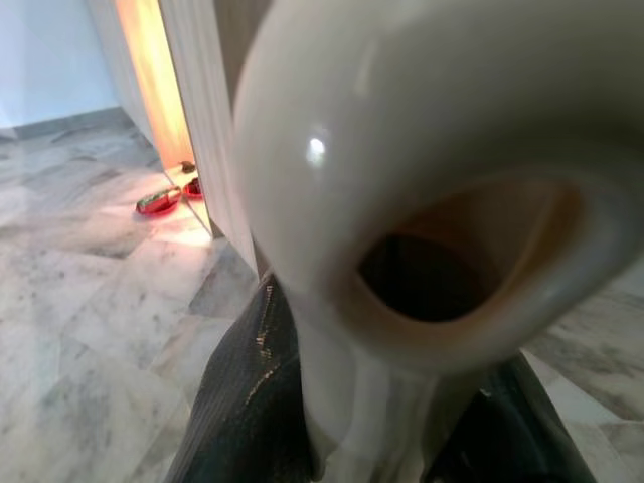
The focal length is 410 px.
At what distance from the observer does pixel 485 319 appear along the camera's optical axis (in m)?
0.06

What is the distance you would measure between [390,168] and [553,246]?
29mm

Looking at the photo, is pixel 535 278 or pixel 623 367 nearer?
pixel 535 278

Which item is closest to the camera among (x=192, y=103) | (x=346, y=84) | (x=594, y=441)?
(x=346, y=84)

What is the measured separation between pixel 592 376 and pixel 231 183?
35.61 inches

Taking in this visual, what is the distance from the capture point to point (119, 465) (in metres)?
0.78

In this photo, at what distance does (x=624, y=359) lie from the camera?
90.7 cm

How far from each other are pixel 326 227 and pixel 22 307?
1384mm

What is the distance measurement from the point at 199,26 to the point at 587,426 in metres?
1.08

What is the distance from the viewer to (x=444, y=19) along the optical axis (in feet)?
0.18

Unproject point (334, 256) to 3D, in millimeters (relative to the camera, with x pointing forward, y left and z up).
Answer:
(65, -2, -2)

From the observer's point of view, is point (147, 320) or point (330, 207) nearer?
point (330, 207)

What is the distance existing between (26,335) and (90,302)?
160 mm

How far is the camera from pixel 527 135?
5.4 cm

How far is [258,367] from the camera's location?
6.1 centimetres

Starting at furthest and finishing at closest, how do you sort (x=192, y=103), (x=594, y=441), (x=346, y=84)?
1. (x=192, y=103)
2. (x=594, y=441)
3. (x=346, y=84)

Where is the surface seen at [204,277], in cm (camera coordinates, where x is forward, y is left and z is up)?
(120.2, 34.4, -10.6)

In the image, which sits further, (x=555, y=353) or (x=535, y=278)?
(x=555, y=353)

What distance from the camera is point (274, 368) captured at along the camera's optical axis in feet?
0.20

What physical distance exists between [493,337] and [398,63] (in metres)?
0.04

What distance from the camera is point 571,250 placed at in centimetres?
6.2

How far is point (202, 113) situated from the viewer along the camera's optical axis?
96.6 cm

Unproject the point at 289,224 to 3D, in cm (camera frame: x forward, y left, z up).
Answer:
(6.8, 0.6, 0.3)
